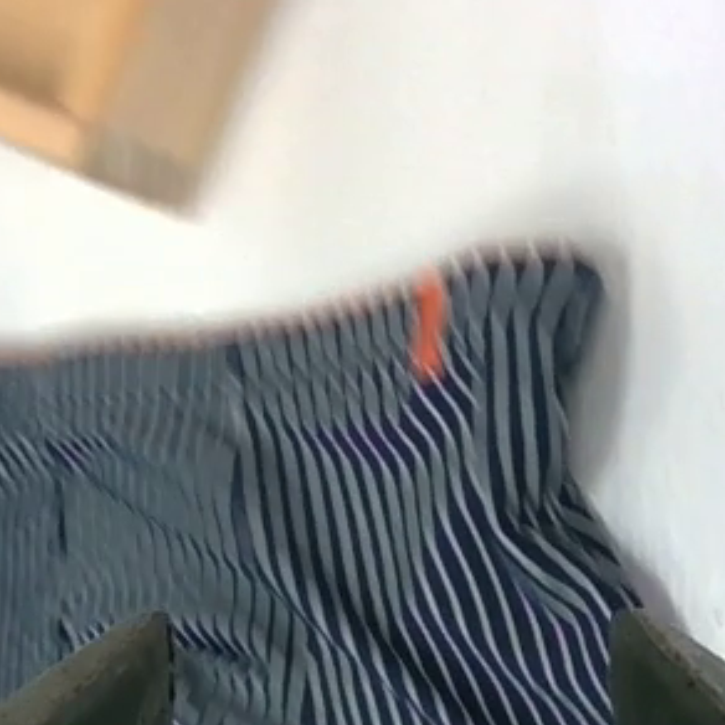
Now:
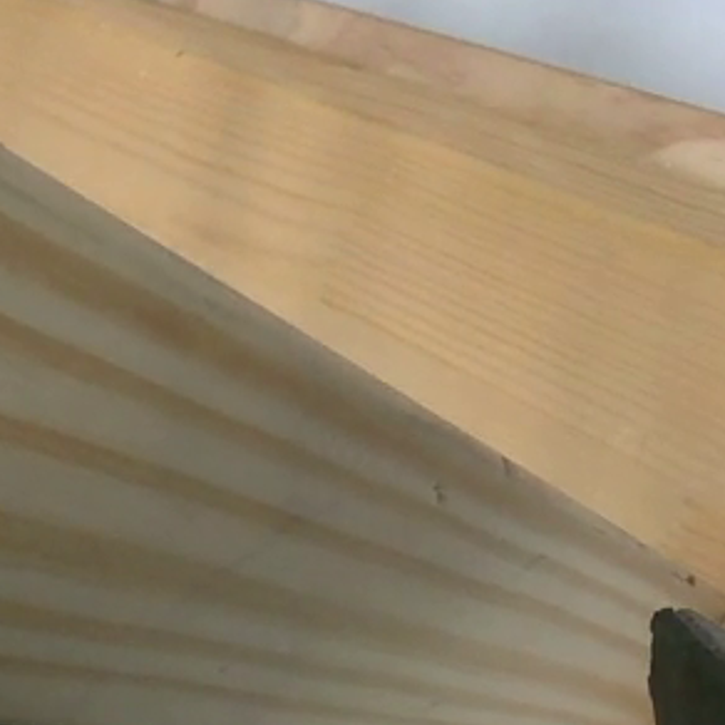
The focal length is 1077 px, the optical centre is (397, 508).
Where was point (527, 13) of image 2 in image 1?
out of view
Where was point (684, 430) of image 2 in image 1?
out of view
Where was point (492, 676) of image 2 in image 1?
out of view
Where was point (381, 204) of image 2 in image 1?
out of view
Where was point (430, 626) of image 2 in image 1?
out of view
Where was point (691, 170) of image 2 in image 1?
out of view
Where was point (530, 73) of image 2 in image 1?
out of view
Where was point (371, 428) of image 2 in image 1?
out of view
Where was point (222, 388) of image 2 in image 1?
out of view
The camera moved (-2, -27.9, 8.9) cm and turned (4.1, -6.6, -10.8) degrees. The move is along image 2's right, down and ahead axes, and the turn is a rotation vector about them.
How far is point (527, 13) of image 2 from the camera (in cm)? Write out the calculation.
Match in image 1: out of view, so can't triangulate
Depth ≈ 34.7 cm
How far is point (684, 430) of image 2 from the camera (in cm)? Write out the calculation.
Match in image 1: out of view, so can't triangulate
Depth ≈ 28.2 cm
